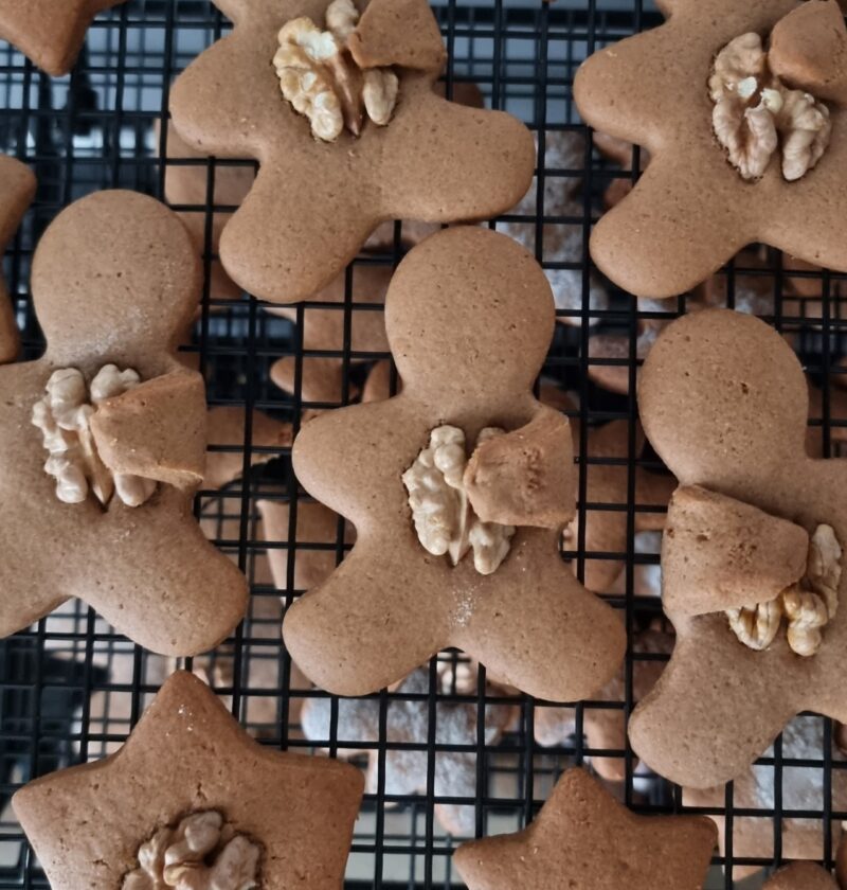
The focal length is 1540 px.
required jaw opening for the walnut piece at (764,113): 0.7 inches
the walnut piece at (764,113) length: 1.1 inches
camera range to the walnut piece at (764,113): 11.5 inches
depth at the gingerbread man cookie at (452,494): 11.4 inches
